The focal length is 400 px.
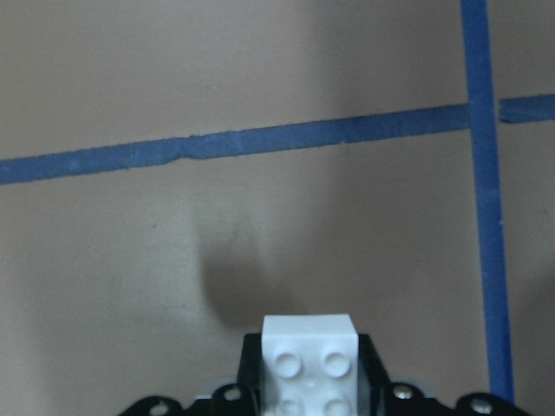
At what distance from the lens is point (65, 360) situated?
19.0 cm

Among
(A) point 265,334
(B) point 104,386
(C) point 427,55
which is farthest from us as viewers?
(B) point 104,386

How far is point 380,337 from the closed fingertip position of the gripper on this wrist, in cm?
4.0

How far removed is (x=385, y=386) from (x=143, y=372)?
0.123 m

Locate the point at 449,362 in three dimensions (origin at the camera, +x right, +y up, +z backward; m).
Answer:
(0.077, -0.071, -0.183)

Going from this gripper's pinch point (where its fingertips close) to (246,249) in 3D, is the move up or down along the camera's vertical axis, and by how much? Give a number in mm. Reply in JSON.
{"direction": "up", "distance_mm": 39}

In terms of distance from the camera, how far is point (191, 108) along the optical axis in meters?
0.176

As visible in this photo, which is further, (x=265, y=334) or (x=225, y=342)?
(x=225, y=342)

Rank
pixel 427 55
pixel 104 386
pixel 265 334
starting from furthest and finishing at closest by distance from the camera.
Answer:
1. pixel 104 386
2. pixel 427 55
3. pixel 265 334

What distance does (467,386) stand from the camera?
18.4cm

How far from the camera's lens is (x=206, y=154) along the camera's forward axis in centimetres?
17.8

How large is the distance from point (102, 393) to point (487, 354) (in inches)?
7.13

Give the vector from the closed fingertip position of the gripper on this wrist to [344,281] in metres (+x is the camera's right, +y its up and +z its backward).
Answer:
(0.017, 0.025, -0.020)

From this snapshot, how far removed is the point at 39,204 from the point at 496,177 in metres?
0.205

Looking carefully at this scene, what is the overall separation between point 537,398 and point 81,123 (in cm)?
24.1

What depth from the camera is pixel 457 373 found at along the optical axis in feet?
0.601

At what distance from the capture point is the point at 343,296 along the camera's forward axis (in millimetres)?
181

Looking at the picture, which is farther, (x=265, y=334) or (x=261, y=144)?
(x=261, y=144)

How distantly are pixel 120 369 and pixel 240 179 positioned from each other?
107mm

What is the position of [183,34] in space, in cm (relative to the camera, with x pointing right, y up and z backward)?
(-4.2, 7.5, -17.3)

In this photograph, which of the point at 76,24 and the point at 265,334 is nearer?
the point at 265,334

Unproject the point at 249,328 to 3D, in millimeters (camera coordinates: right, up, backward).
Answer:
(-15, -56, -186)

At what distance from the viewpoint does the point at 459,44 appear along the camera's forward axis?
16.9 cm

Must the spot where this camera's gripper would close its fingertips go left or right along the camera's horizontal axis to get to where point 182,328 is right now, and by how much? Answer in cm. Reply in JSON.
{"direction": "left", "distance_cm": 5.8}

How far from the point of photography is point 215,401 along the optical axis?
109 mm

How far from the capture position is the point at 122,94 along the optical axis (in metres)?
0.177
